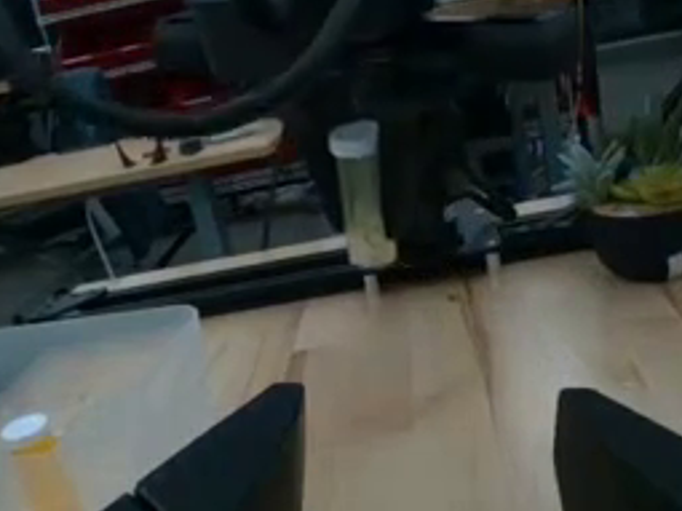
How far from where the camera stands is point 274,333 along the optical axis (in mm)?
718

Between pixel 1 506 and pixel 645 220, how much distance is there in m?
0.47

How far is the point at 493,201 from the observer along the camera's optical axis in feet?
2.61

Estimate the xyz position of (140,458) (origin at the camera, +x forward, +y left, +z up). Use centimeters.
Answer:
(50.4, 11.7, -11.9)

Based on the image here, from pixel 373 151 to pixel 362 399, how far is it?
0.24 meters

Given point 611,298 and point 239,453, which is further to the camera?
point 611,298

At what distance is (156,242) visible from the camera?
3181mm

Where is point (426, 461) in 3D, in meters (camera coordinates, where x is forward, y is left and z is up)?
(0.476, -0.048, -0.114)

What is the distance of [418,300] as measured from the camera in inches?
28.31

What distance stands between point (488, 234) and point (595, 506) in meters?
0.69

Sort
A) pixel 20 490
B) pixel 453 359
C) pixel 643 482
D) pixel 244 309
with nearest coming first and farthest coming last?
pixel 643 482, pixel 20 490, pixel 453 359, pixel 244 309

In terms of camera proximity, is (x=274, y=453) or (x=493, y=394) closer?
(x=274, y=453)

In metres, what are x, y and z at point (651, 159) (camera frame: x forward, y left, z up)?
(0.670, -0.242, 0.075)

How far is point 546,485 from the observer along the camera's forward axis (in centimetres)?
43.0

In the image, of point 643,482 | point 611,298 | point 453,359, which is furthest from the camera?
point 611,298

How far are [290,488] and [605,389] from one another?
45.3 centimetres

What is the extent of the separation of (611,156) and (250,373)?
33.0 centimetres

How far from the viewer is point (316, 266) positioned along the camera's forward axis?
83.8cm

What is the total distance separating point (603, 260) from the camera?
2.260ft

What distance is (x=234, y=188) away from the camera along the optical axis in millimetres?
2954

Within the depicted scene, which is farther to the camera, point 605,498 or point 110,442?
point 110,442

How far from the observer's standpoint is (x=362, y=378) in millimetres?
594

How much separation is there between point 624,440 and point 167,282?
82.7cm
